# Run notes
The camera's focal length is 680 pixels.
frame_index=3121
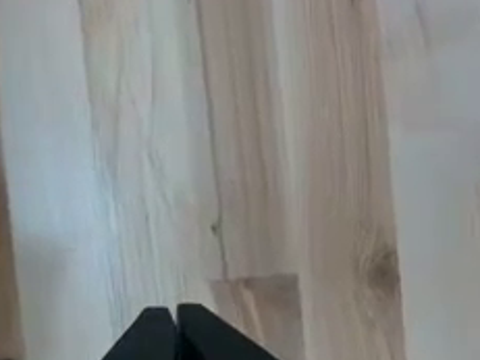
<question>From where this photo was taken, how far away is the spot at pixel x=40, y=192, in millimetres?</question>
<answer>Estimated at 310 mm.</answer>
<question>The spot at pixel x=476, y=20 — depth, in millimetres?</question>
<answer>It's about 318 mm away.</answer>
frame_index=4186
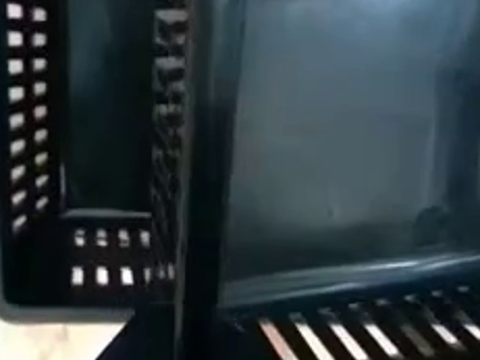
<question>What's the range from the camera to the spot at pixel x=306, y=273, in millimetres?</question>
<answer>Roughly 200 mm from the viewpoint.</answer>
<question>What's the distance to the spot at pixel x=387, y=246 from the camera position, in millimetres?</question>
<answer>The spot at pixel x=387, y=246 sits about 209 mm away.</answer>
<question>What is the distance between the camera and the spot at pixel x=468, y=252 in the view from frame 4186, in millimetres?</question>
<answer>It's 218 mm away.</answer>
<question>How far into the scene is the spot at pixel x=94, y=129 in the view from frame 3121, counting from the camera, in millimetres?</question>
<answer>I'd say 311 mm.</answer>
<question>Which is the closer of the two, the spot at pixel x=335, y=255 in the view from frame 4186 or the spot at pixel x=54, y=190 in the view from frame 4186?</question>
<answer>The closer one is the spot at pixel x=335, y=255 in the view from frame 4186.</answer>
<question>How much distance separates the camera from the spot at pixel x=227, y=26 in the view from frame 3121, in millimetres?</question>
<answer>About 314 mm from the camera.</answer>
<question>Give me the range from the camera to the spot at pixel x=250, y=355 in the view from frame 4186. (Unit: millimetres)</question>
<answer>Around 87 mm.</answer>
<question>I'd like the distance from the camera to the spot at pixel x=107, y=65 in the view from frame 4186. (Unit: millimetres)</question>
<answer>Roughly 251 mm.</answer>
